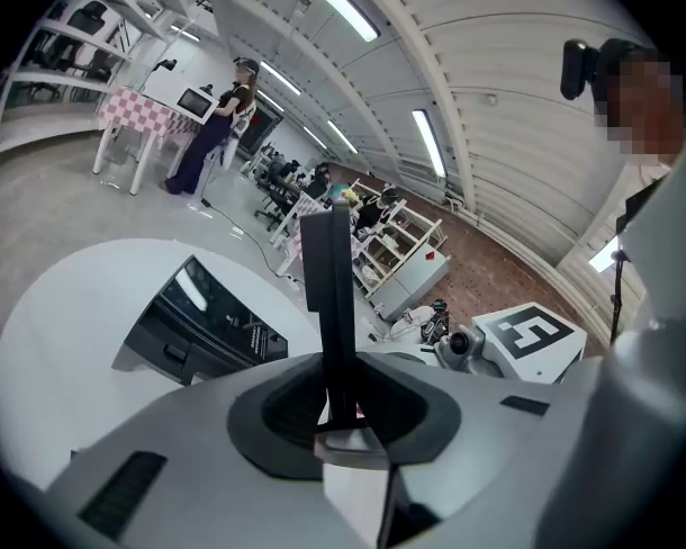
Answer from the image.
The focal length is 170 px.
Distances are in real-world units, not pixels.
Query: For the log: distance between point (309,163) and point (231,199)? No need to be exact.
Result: roughly 3.1 metres
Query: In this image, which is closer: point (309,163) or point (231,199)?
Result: point (231,199)
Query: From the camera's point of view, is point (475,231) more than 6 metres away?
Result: no
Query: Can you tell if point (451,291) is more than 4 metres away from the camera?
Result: no
